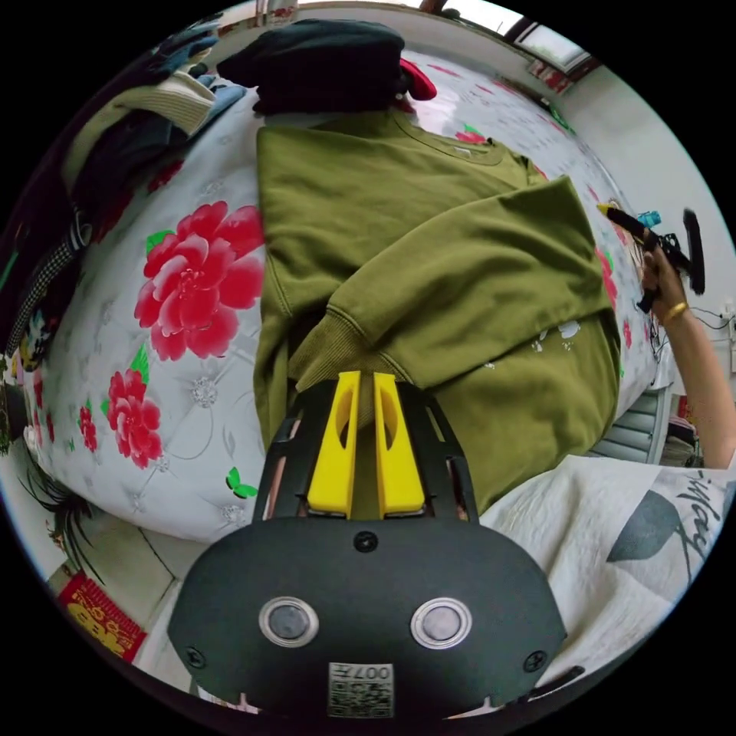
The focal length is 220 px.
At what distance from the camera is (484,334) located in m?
0.21

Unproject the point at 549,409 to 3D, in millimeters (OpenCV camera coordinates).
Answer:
(241, 46, 226)

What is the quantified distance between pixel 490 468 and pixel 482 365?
12.1cm

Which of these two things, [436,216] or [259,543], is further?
[436,216]

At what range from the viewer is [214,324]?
0.613 feet

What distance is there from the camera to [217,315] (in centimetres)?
18.7

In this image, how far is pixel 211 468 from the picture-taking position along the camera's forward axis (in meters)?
0.19

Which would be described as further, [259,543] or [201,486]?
[201,486]

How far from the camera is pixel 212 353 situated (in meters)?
0.19

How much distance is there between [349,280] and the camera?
0.557ft

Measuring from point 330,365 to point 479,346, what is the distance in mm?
152

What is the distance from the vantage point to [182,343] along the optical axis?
0.596 feet

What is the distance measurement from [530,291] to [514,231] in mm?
82

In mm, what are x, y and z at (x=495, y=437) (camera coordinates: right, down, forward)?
(146, 73, 219)

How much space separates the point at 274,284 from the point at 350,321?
0.07 metres

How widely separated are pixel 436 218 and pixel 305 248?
142mm

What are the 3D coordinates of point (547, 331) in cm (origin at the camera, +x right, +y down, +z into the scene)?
(25.0, -6.0, 23.8)

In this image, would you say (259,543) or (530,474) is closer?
(259,543)

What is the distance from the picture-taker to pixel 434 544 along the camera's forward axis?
4.5 cm

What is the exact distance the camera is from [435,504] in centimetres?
6.0
